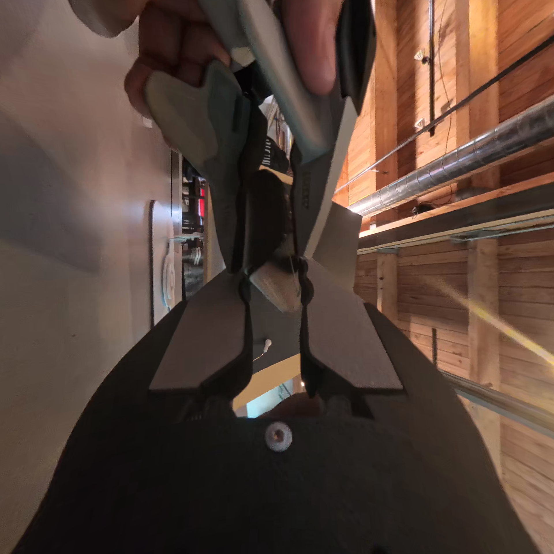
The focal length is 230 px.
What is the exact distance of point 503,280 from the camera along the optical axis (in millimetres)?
2167

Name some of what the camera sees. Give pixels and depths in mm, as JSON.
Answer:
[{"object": "metal duct", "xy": [449, 162], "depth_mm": 1849}]

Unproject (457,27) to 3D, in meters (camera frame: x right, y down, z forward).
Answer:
(1.723, -2.388, 2.223)

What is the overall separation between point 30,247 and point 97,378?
0.334 ft

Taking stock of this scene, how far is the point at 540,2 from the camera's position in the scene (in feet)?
6.366

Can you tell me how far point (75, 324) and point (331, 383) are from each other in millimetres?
144

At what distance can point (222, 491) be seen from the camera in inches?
1.66

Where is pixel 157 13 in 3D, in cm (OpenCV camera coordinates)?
(-5.3, -11.8, 10.4)

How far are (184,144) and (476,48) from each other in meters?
3.433

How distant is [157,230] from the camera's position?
1.048ft

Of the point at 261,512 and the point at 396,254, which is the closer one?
the point at 261,512

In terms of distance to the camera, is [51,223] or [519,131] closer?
[51,223]

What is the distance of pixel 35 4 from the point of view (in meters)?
0.101

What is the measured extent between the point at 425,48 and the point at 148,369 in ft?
14.801

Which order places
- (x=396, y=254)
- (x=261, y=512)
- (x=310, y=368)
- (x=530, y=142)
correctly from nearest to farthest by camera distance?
(x=261, y=512), (x=310, y=368), (x=530, y=142), (x=396, y=254)

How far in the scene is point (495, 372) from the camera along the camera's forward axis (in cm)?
217.7

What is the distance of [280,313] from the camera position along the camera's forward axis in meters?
0.375

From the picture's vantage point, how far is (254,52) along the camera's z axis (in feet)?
0.210
